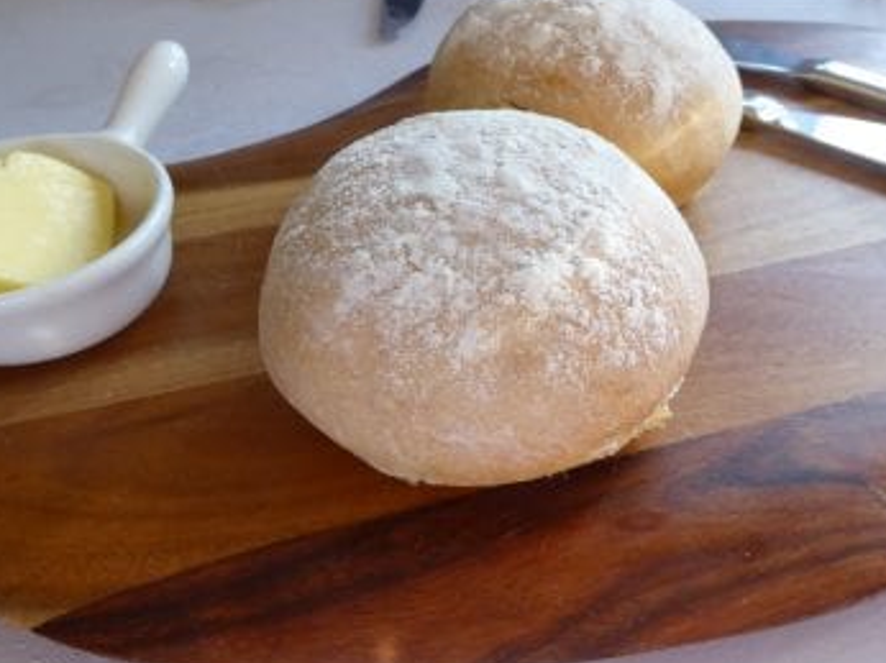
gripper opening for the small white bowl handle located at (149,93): 1.4 centimeters
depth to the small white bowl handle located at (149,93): 37.5 centimeters
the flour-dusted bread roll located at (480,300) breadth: 9.0 centimeters
